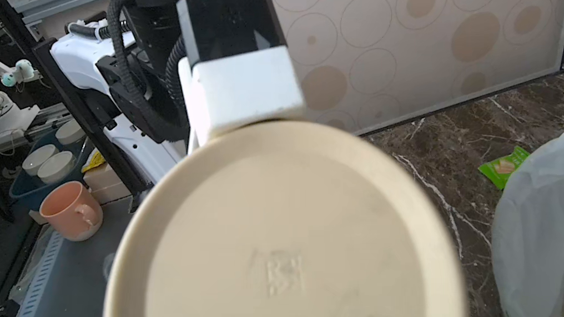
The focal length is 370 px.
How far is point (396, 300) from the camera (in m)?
0.078
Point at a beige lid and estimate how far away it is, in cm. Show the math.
Pixel: (286, 301)
Edge pixels: (107, 293), (464, 293)
Apparent size = 464 - 107 = 357 px
Real size ≈ 7.6 cm
Depth = focal length · real size / apparent size = 370 · 7.6 / 357 = 7.9 cm
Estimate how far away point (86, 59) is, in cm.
38.2
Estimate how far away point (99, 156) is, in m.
0.845
